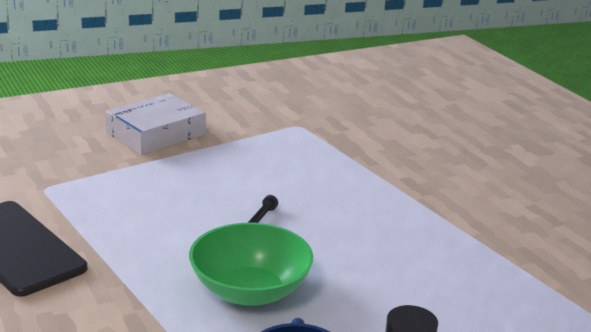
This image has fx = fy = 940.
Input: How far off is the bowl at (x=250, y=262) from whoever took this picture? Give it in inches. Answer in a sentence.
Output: Seen from the camera, the bowl at (x=250, y=262) lies at a depth of 32.9 in.
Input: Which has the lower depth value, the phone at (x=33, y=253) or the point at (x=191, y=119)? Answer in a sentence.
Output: In the comparison between the phone at (x=33, y=253) and the point at (x=191, y=119), the closer to the camera is the phone at (x=33, y=253).
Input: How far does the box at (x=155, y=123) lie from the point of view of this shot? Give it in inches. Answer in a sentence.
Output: Looking through the camera, the box at (x=155, y=123) is about 40.7 in away.
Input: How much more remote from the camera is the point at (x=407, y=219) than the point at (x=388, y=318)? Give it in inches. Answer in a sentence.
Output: In this image, the point at (x=407, y=219) is behind the point at (x=388, y=318) by roughly 15.1 in.
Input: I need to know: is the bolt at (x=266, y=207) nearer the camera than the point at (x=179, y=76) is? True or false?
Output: True
